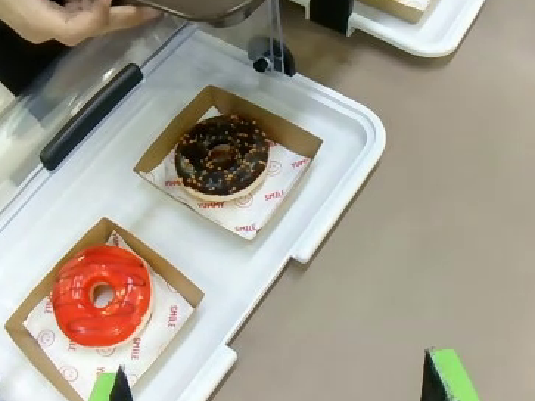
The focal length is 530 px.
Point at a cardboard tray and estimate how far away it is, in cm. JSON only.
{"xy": [99, 232], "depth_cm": 48.4}
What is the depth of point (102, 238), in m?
0.490
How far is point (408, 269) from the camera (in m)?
0.488
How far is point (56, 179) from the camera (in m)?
0.546
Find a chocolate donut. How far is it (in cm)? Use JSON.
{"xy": [221, 157], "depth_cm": 51.8}
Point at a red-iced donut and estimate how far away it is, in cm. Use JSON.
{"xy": [93, 326], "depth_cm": 43.8}
